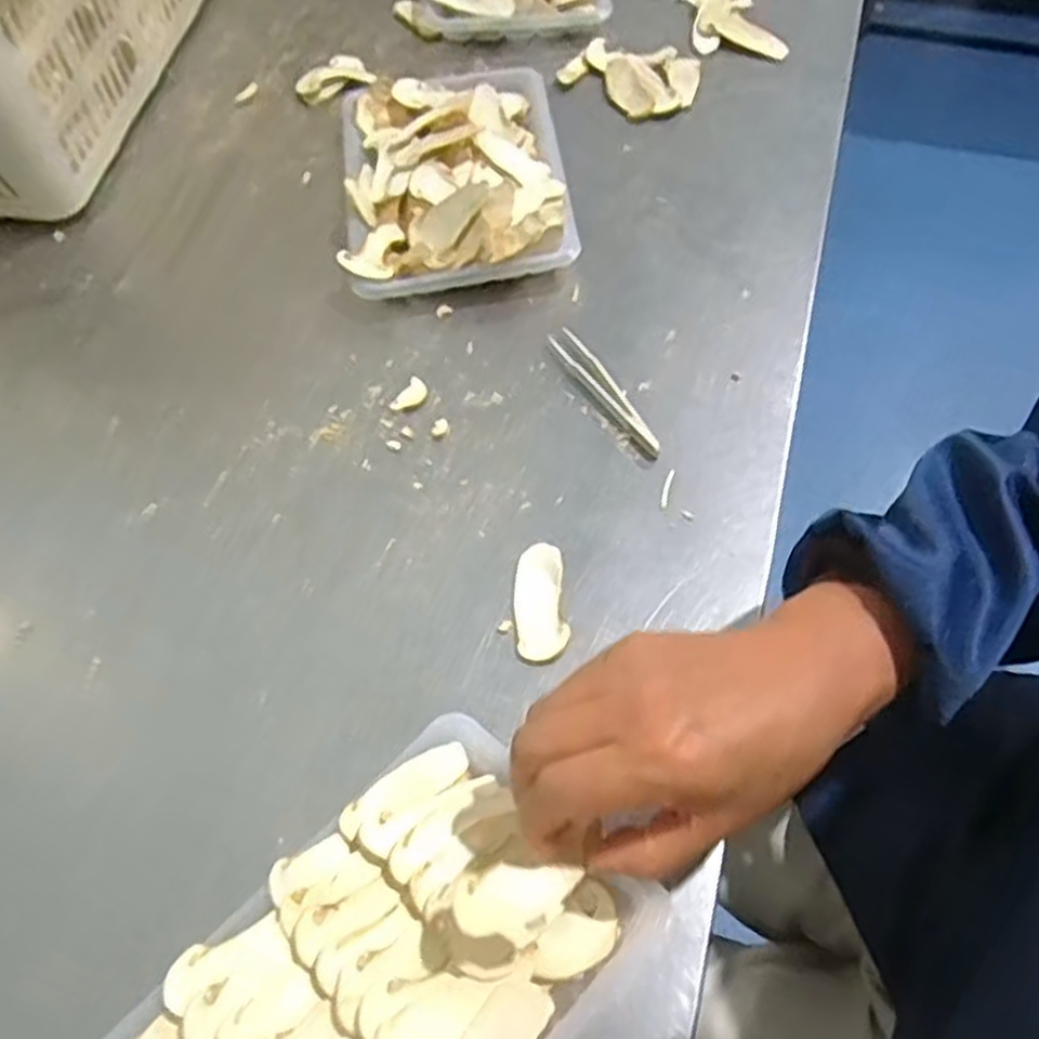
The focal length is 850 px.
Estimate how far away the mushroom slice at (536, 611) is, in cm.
45.6
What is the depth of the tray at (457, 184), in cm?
58.0
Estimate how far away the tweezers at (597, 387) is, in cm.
52.1
